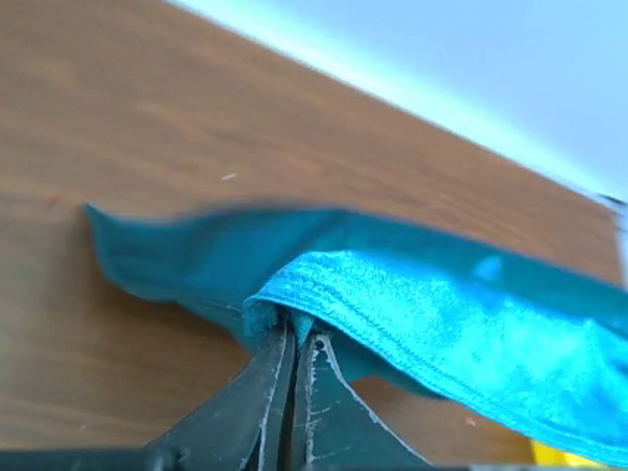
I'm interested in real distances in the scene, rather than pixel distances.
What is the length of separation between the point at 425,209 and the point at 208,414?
2.286 ft

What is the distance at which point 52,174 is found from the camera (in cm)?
52.8

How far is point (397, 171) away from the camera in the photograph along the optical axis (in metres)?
0.763

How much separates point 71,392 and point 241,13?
1.585 feet

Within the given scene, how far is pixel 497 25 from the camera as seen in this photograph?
0.716 meters

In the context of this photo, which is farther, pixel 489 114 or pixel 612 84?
pixel 489 114

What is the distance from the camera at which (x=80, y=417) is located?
18.31 inches

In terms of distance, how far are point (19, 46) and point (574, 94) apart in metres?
0.707

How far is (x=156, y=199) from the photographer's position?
0.571m

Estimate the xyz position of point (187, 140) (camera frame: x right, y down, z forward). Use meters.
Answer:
(-0.134, -0.101, 0.615)

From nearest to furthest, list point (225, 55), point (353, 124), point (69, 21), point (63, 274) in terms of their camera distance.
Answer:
point (63, 274) → point (69, 21) → point (225, 55) → point (353, 124)

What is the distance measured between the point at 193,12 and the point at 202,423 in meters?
0.680

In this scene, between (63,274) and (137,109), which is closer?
(63,274)

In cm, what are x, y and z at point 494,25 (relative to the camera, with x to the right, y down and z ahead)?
(22.8, -26.4, 71.6)

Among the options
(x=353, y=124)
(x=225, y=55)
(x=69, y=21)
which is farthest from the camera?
(x=353, y=124)

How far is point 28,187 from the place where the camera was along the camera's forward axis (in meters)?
0.513

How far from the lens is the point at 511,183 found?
0.883 m

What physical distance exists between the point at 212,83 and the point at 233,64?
45mm

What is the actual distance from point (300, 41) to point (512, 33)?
0.891 ft

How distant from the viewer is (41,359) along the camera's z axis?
46.8 cm

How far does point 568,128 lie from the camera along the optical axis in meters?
0.878

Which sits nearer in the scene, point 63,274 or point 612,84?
point 63,274

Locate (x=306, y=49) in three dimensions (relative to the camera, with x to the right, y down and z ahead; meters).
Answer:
(-0.010, -0.243, 0.752)
